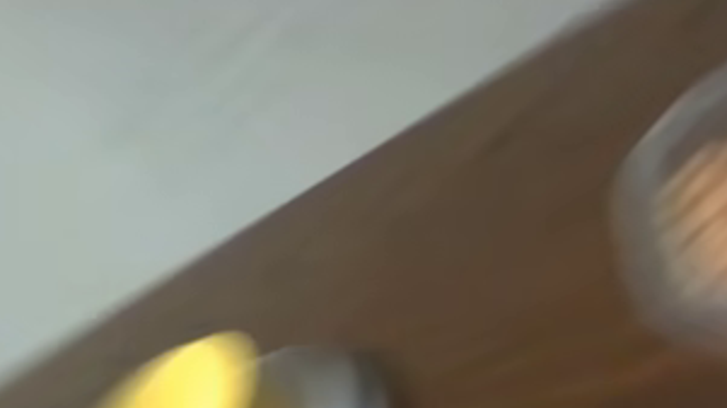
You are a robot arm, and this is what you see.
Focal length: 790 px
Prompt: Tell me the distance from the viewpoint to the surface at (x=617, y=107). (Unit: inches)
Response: ~18.7 inches

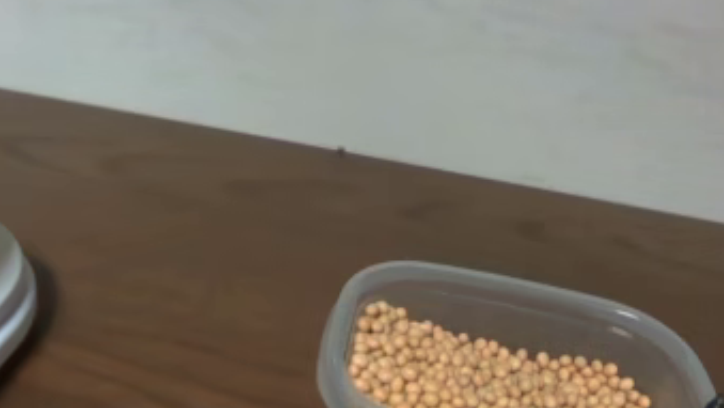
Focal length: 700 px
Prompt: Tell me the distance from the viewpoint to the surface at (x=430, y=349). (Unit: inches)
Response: ~12.1 inches

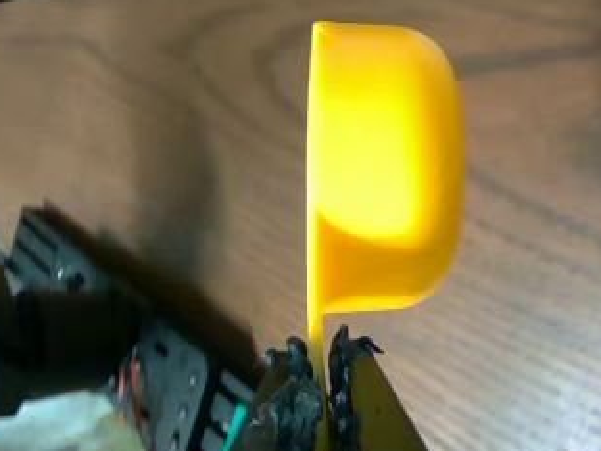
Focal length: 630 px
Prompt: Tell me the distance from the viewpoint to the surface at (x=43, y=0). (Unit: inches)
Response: ~24.7 inches

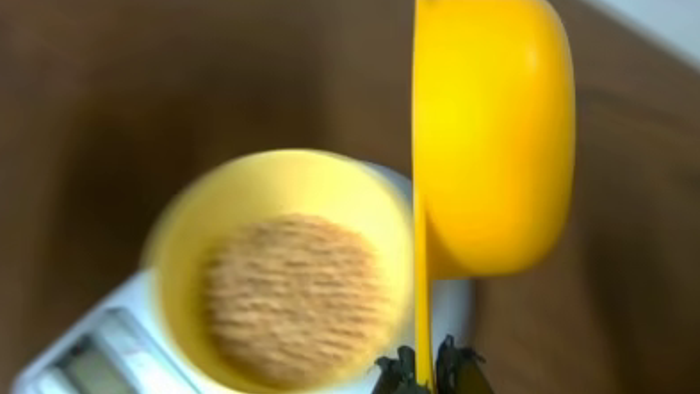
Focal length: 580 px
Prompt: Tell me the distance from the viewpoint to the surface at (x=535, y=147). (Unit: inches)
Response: ~3.8 inches

